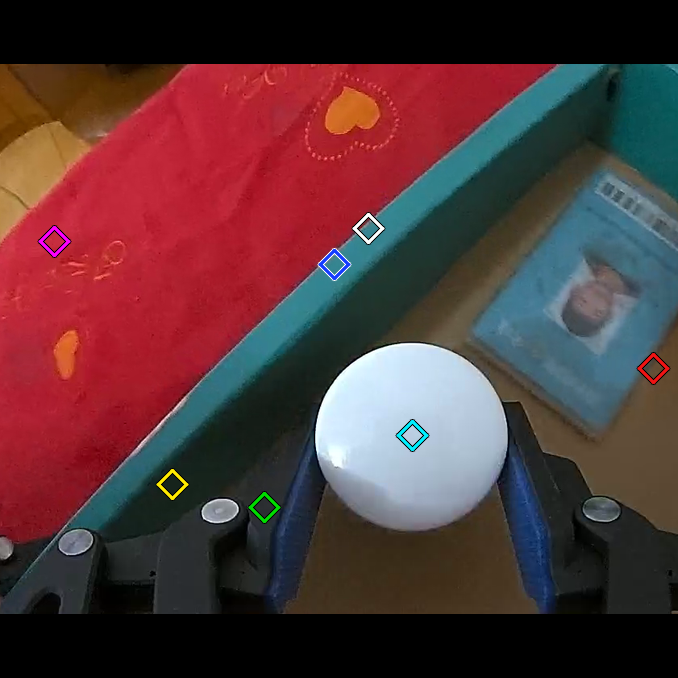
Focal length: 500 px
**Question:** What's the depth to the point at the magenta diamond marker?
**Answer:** ~0.218 m

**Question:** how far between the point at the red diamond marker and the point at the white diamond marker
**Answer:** ~0.104 m

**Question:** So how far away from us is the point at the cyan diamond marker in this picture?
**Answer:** ~0.097 m

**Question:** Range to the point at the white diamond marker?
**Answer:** ~0.120 m

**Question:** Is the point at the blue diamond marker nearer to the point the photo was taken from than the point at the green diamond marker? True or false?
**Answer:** false

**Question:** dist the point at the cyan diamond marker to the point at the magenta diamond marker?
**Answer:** ~0.211 m

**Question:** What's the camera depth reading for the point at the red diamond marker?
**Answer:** ~0.139 m

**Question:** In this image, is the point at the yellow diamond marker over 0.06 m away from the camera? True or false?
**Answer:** true

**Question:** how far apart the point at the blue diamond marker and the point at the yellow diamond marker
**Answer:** ~0.073 m

